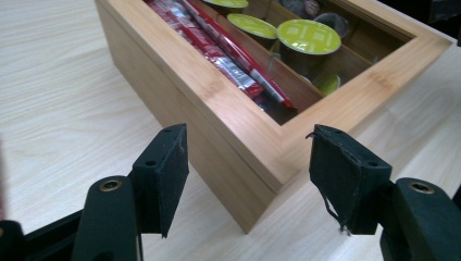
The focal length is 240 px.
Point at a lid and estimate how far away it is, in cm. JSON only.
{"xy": [306, 35], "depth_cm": 19.6}
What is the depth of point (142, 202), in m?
0.072
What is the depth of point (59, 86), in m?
0.236
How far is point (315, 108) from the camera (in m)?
0.137
